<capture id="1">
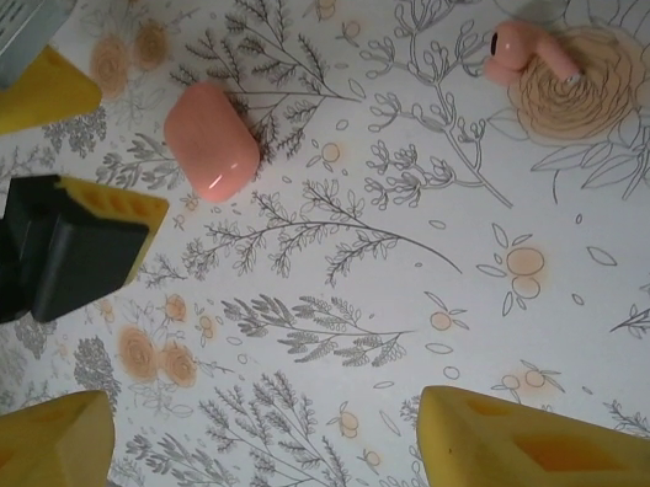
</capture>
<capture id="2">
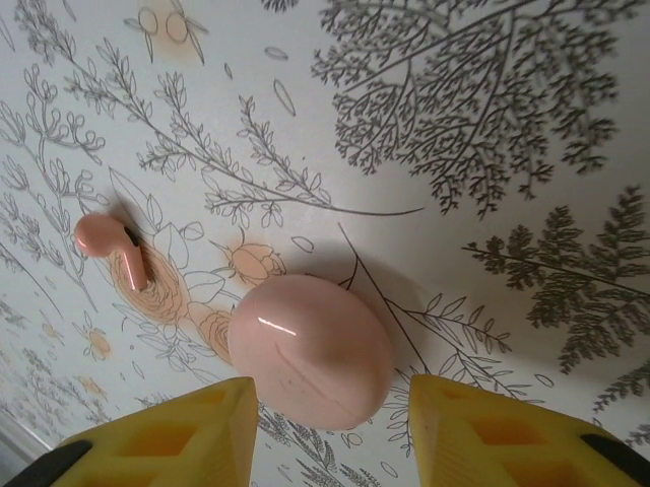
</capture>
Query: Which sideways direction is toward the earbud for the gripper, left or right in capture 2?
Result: Left.
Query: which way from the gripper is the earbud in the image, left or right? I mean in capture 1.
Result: Right.
